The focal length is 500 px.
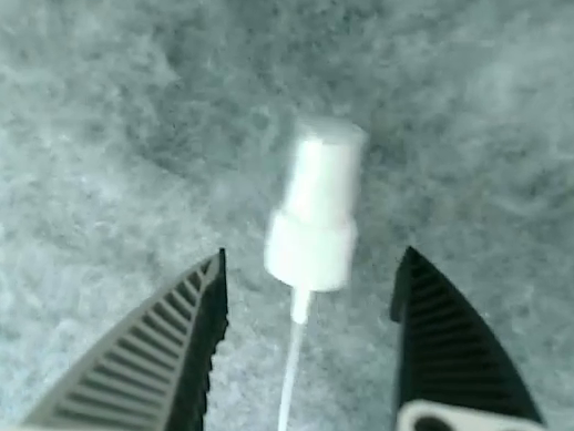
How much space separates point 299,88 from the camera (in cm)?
14.5

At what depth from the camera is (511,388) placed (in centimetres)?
8.6

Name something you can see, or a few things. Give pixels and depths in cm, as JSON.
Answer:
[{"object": "worktop", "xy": [37, 110], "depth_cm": 15.1}]

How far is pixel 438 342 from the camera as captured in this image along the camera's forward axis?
0.317 feet

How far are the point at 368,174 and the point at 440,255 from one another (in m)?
0.036

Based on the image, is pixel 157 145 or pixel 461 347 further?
pixel 157 145

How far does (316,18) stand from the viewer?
0.138 m

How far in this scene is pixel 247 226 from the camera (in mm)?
161

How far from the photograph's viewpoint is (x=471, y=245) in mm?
160

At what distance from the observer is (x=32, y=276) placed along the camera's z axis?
171mm

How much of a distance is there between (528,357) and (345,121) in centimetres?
10.4

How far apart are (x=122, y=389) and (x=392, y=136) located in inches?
4.01

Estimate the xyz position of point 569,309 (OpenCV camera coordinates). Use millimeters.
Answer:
(92, 31, 166)

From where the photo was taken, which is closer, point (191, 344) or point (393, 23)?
point (191, 344)

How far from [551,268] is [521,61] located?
0.066 m

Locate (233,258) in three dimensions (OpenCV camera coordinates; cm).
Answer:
(-1.8, 1.4, 16.5)

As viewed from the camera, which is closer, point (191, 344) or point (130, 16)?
point (191, 344)

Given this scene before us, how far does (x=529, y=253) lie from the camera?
16.0cm
